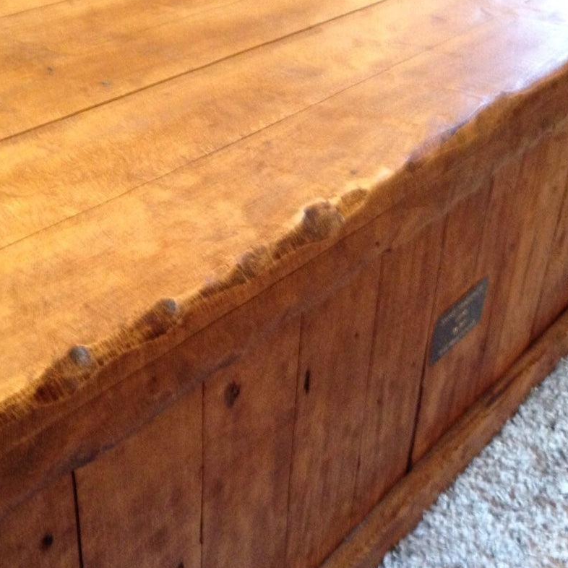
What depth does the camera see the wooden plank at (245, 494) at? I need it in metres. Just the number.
1.136
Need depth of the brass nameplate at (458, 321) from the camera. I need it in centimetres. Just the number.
137.9
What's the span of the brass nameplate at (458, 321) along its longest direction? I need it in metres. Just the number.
0.098
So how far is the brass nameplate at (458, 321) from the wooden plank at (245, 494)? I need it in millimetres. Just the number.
342
